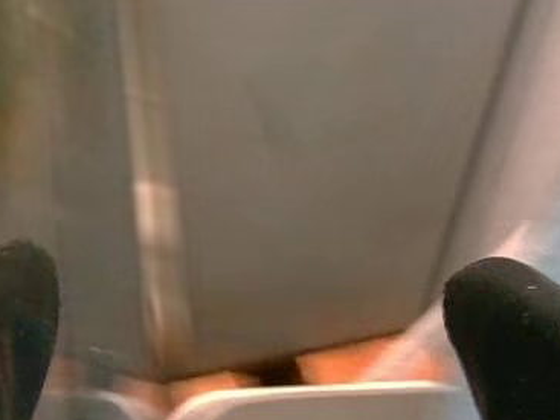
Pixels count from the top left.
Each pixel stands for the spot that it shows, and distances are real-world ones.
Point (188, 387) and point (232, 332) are 11 cm apart.
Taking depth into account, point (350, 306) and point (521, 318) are 78 cm apart.
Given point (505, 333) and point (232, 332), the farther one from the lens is point (232, 332).
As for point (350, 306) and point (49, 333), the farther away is point (350, 306).
